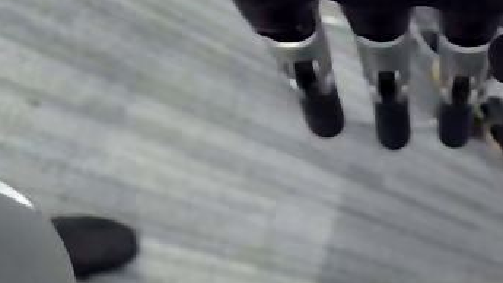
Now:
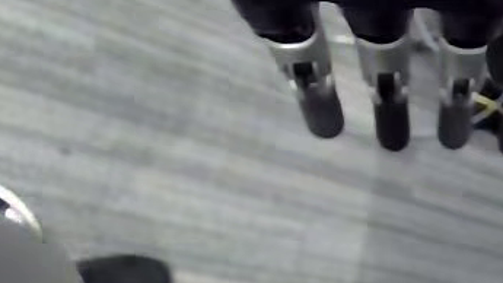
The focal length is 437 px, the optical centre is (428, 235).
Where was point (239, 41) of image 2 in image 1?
[224, 8]
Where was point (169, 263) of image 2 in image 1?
[136, 229]
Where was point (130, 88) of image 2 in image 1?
[108, 44]
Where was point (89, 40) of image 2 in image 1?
out of view
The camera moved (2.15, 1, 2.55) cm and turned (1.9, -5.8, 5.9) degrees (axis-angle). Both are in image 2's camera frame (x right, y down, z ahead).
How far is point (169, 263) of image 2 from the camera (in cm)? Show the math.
Same point in image 1: (136, 229)
Lens distortion: small
With the camera's turn undone = (136, 229) rotated by (-1.9, 5.8, -5.9) degrees = (197, 270)
Shift in x = 197 - 169 = 28 px
Pixels from centre = 197 - 428 = -231 px
Depth = (focal length × move right - pixels from centre × move ahead) / shift = (437 × 2.15 - (-231) × 2.55) / 28 = (939.55 - (-589.05)) / 28 = 1528.6 / 28 = 54.6 cm
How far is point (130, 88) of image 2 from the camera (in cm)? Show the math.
Same point in image 1: (108, 44)
Lens distortion: small
With the camera's turn undone = (108, 44) rotated by (-1.9, 5.8, -5.9) degrees = (159, 102)
Shift in x = 159 - 130 = 29 px
Pixels from centre = 159 - 428 = -269 px
Depth = (focal length × move right - pixels from centre × move ahead) / shift = (437 × 2.15 - (-269) × 2.55) / 29 = (939.55 - (-685.95)) / 29 = 1625.5 / 29 = 56.1 cm
